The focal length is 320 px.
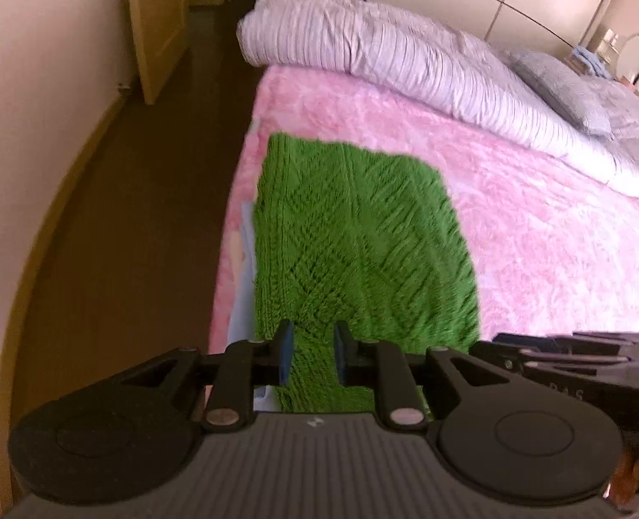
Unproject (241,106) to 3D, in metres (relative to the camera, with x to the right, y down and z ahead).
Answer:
(-0.349, -0.690, 1.288)

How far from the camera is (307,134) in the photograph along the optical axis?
50.0 cm

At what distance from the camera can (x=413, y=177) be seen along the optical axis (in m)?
0.311

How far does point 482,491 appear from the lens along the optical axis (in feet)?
0.125

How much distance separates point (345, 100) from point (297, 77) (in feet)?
0.380

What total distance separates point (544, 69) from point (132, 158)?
60.73 inches

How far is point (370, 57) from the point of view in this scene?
1.805ft

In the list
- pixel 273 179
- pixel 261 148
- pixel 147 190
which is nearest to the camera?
pixel 273 179

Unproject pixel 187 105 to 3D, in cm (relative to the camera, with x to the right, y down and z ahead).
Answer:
(-60.4, -70.8, 124.9)

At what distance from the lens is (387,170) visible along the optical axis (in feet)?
1.020

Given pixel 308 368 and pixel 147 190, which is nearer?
pixel 308 368

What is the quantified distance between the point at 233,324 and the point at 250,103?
1.338 m

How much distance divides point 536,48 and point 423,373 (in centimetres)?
258.9

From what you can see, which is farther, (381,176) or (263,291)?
(381,176)

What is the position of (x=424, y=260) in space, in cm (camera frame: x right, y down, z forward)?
(8.6, 0.1, 25.2)

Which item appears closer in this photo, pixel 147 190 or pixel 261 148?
pixel 261 148

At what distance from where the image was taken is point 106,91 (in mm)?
1020

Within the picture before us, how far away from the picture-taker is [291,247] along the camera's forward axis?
9.43 inches

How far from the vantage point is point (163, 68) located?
122.3 cm

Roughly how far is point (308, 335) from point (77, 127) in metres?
1.298

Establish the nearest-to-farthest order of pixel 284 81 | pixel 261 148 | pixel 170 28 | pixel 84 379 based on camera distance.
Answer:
1. pixel 261 148
2. pixel 284 81
3. pixel 84 379
4. pixel 170 28

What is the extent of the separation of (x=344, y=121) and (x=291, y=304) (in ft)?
1.417

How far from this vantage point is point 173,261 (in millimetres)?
915
